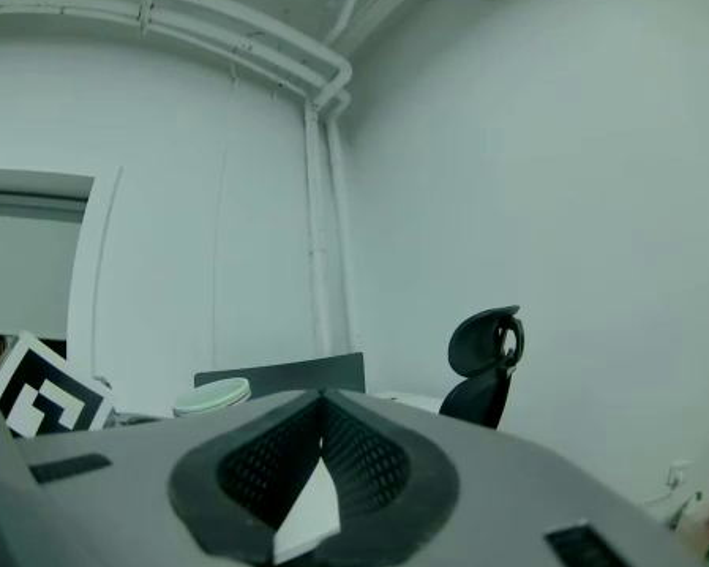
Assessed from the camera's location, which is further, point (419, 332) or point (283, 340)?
point (419, 332)

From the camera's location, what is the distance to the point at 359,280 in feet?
4.713

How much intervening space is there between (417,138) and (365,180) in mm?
424

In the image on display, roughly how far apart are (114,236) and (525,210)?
1670mm

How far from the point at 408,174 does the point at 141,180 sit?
1354 mm

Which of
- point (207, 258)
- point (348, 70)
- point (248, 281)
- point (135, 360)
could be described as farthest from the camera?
point (348, 70)

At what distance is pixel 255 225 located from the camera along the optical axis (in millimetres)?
1100

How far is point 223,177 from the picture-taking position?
1026mm

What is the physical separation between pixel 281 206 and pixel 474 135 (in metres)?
1.077

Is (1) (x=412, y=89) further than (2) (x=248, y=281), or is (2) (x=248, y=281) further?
(1) (x=412, y=89)

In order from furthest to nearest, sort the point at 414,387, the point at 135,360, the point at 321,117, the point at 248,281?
the point at 321,117 → the point at 414,387 → the point at 248,281 → the point at 135,360

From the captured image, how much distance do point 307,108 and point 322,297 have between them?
54.36 inches

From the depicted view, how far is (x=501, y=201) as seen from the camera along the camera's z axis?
96.8 cm

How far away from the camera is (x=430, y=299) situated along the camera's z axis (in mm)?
1171

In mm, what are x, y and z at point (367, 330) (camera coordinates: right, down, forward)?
(73, 266, 1340)

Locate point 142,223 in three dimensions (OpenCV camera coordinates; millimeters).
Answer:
(-849, -242, 737)

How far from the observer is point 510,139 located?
0.924 m

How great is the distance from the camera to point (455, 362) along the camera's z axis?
0.539 m

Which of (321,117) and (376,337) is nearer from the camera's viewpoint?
(376,337)

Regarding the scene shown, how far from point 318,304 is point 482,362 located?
815mm

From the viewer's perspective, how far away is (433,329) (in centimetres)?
114.8

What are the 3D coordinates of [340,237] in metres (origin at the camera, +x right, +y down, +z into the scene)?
(-0.084, -0.278, 1.434)

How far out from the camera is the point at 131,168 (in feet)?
2.352
